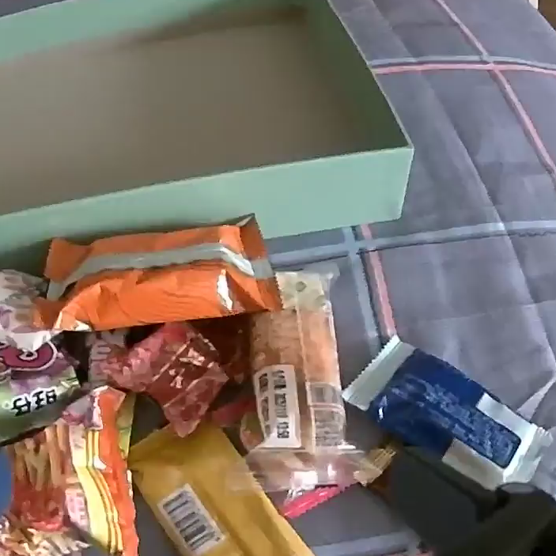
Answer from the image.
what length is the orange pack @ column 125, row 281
Approx. 11.1 cm
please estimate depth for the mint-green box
Approx. 41.1 cm
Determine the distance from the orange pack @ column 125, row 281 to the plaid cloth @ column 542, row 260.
Approx. 24.1 cm
